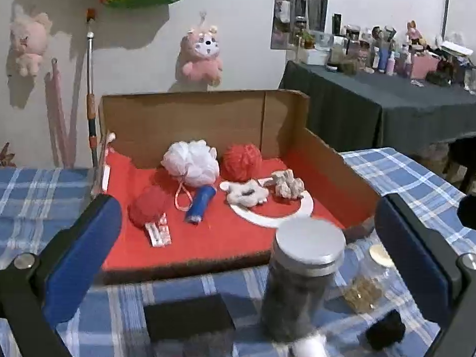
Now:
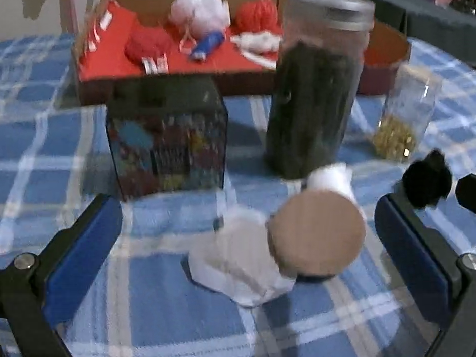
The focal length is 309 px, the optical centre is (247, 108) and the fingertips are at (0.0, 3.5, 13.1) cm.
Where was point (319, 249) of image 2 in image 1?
out of view
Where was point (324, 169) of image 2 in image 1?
[305, 340]
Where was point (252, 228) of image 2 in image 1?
out of view
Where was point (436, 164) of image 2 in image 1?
[392, 324]
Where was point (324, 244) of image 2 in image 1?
out of view
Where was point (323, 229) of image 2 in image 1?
out of view
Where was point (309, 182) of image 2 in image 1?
[294, 350]
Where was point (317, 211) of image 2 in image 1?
out of view
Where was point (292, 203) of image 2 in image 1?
out of view
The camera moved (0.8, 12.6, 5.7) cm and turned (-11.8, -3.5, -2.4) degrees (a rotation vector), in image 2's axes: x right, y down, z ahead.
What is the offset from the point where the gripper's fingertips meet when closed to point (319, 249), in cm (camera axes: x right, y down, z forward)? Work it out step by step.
In image 1: out of view, so can't triangulate
Depth: about 15.1 cm
Right of the camera: about 3.9 cm
Down from the camera: about 7.6 cm
Offset = (right, down, depth) - fingertips = (3.9, 7.6, 15.1) - (0.0, 3.5, 13.1) = (3.9, 4.1, 2.0) cm
Would the fingertips close on that exact spot? no
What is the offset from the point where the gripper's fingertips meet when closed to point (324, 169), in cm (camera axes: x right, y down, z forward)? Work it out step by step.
In image 1: (305, 340)
Lens distortion: too large to triangulate
Depth: about 19.9 cm
Right of the camera: about 5.1 cm
Down from the camera: about 4.1 cm
Offset = (right, down, depth) - fingertips = (5.1, 4.1, 19.9) - (0.0, 3.5, 13.1) = (5.1, 0.6, 6.8) cm
Would the fingertips close on that exact spot? no
